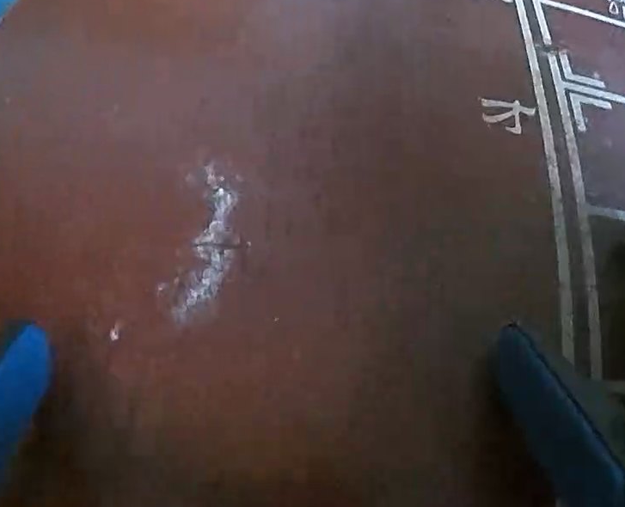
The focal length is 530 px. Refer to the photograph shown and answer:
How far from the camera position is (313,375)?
0.13 metres

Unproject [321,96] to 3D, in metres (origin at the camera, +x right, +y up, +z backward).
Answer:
(0.003, 0.052, -0.172)

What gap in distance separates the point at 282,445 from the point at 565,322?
85mm

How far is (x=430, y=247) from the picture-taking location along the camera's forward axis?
14.8 cm

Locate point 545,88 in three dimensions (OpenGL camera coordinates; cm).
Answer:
(9.2, 6.1, -18.4)

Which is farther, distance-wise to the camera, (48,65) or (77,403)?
(48,65)

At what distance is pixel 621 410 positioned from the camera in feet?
0.27

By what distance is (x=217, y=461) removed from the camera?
0.382 ft

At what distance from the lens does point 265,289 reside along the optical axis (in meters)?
0.14

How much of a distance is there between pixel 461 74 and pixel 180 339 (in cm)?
13.5

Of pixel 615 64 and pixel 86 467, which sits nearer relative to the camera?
pixel 86 467

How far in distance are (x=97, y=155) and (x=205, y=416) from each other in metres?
0.09

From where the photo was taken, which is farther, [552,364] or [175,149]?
[175,149]

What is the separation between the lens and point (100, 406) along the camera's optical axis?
4.69 inches

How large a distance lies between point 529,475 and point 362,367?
5.3 centimetres

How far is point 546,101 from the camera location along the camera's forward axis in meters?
0.18

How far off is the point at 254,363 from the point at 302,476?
0.100 feet

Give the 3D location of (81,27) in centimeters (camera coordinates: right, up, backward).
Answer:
(-9.2, 8.8, -18.2)

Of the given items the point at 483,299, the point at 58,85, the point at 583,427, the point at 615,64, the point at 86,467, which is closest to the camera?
the point at 583,427

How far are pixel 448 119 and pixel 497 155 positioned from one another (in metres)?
0.02

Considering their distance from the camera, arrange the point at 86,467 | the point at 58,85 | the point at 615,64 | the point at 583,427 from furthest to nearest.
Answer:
the point at 615,64
the point at 58,85
the point at 86,467
the point at 583,427

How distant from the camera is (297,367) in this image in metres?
0.13

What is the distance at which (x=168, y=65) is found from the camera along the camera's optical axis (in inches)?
6.86
